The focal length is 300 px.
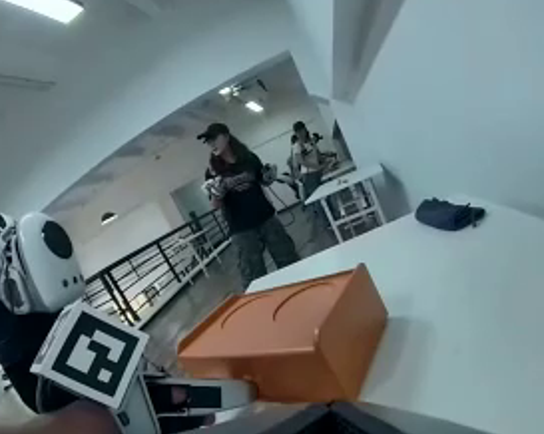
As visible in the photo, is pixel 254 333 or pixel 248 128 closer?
pixel 254 333

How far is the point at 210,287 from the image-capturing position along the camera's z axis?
169.57 inches

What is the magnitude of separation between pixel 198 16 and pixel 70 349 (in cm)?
351.2

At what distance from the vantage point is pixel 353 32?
1.316m

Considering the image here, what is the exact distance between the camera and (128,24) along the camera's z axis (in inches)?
119.49

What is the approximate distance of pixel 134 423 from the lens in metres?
0.198

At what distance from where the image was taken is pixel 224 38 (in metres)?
2.904

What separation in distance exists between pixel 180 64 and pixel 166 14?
59.8 cm

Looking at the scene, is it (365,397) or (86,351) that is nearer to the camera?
(86,351)

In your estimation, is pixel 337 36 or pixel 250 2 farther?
pixel 250 2

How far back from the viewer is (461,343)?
9.25 inches

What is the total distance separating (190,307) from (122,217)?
2.416 meters

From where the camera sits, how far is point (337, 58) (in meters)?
1.606

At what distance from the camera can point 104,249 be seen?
215.68 inches

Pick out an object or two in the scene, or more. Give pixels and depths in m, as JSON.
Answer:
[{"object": "box", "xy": [287, 329], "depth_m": 0.292}]

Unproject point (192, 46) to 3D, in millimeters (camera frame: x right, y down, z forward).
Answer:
(-855, -1738, 2976)

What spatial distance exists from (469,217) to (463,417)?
402 mm

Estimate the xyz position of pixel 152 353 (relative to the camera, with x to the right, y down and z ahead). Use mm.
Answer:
(-1295, 1382, 2952)
